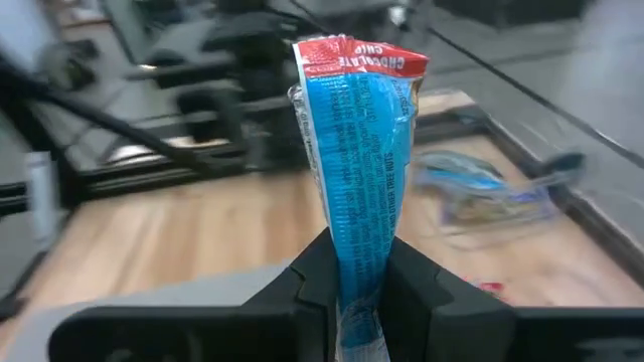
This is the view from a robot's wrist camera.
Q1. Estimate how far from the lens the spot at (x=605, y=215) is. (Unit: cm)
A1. 40.2 centimetres

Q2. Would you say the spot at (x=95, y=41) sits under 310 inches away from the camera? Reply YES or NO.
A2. YES

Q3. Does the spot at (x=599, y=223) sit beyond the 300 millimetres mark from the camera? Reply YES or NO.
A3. YES

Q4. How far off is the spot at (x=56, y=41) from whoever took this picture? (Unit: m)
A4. 3.231 metres

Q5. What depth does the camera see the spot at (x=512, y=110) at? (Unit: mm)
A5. 2396 millimetres

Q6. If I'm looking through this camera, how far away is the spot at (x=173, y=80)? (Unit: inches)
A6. 36.3 inches

